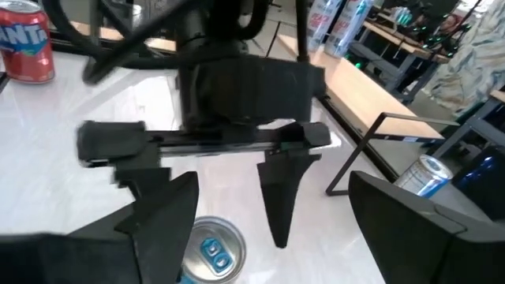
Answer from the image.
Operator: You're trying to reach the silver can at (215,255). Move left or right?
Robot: My answer: left.
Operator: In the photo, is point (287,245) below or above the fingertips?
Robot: Point (287,245) appears below the fingertips in the photo.
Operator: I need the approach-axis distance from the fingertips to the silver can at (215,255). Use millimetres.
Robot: About 33 millimetres.
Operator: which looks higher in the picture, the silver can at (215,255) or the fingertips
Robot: The fingertips are higher in the picture.
